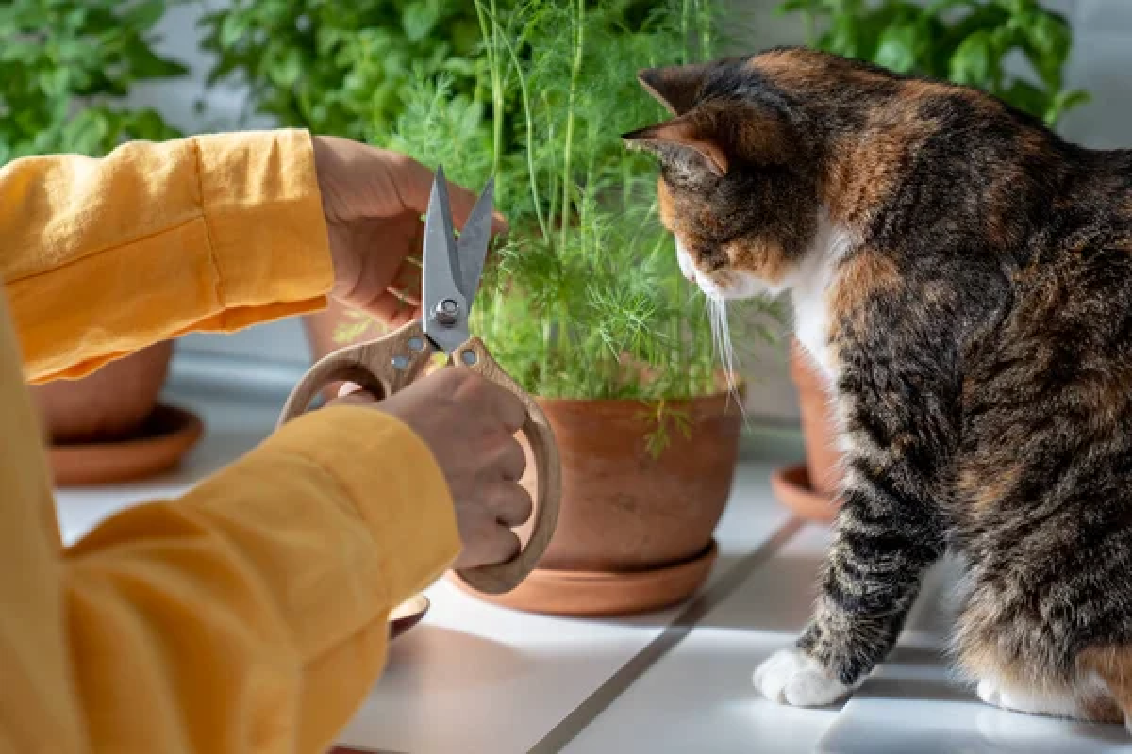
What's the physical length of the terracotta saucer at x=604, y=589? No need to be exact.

Probably 144 mm.

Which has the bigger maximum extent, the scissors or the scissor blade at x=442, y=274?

The scissors wins.

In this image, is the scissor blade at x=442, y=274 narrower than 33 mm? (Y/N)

Y

